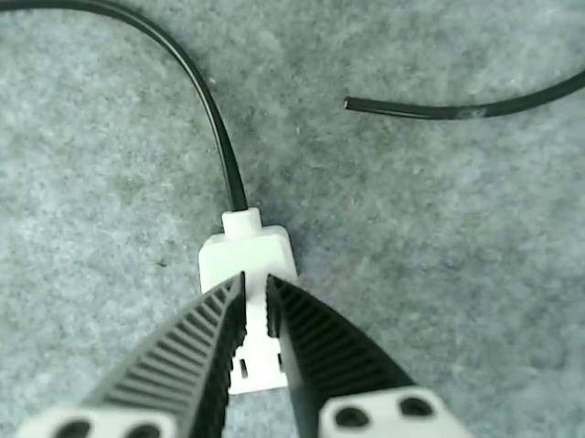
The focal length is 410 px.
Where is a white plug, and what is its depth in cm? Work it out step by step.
Pixel: (249, 251)
Endpoints: (238, 212), (265, 388)
Size in the image = sqrt((265 - 238)**2 + (388 - 212)**2) = 178 px
Actual size ~ 5.6 cm
Depth = focal length * actual size / size in the image = 410 * 5.6 / 178 = 12.9 cm
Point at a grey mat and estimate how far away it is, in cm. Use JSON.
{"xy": [439, 275], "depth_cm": 12.7}
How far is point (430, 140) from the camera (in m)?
0.119
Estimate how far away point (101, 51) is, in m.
0.114
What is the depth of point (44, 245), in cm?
12.8
